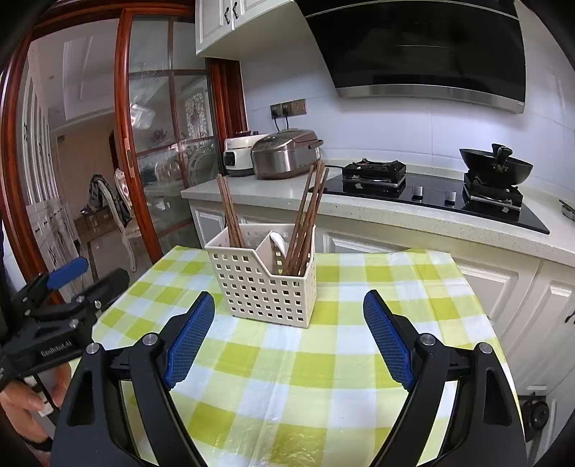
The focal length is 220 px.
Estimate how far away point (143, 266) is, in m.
2.025
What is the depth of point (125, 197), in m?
2.405
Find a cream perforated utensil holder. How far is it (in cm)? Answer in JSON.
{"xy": [264, 284], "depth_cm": 30.9}
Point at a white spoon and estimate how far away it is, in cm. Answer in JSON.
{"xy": [279, 241], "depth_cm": 34.3}
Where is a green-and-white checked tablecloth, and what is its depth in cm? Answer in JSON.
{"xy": [323, 363], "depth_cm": 27.2}
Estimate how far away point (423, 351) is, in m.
0.069
